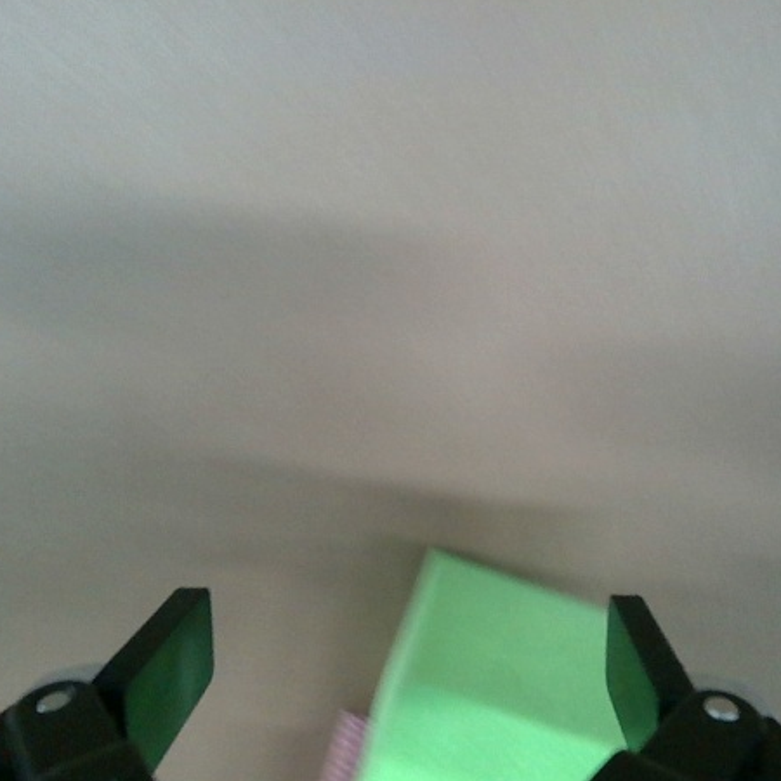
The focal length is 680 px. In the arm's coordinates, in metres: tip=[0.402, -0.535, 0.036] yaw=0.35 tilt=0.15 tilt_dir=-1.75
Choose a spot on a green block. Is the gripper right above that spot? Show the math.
Green block: at (492, 691)
Going straight down, the gripper lands at: (411, 627)
Error right in the picture ~ 0.019 m
Error up in the picture ~ -0.008 m
Picture right, in the arm's axes = (cos(yaw), sin(yaw)) = (cos(0.35), sin(0.35)) = (0.939, 0.343)
Picture up, in the arm's axes = (-sin(yaw), cos(yaw)) = (-0.343, 0.939)
Move = error right * picture right + error up * picture up = 0.019 * (0.939, 0.343) + (-0.008) * (-0.343, 0.939) = (0.021, -0.001) m
Target = tip + move = (0.402, -0.535) + (0.021, -0.001) = (0.423, -0.536) m
Length of the move = sqrt(0.021**2 + (-0.001)**2) = 0.021 m
Lined up (within 0.02 m)? 0.021 >= 0.02, so no
